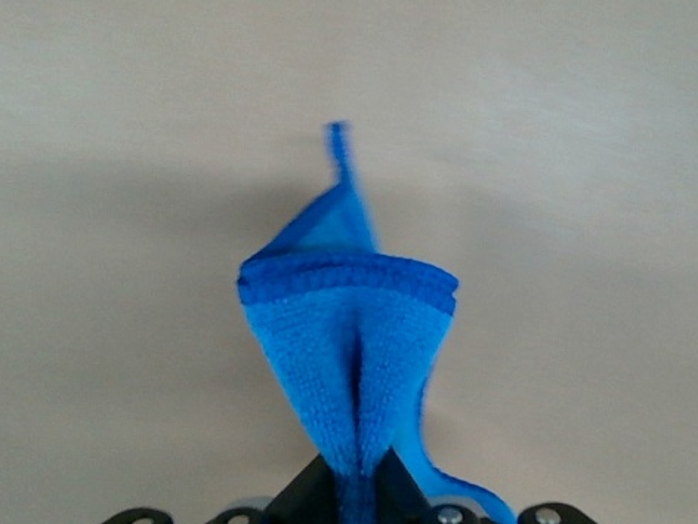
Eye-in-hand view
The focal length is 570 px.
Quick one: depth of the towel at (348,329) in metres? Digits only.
0.142

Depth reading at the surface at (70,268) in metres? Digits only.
0.357

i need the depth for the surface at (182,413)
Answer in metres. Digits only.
0.364

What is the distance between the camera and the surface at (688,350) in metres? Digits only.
0.316

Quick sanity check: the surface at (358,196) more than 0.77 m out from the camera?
No.

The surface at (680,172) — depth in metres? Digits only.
0.302

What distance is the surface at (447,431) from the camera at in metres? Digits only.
0.345

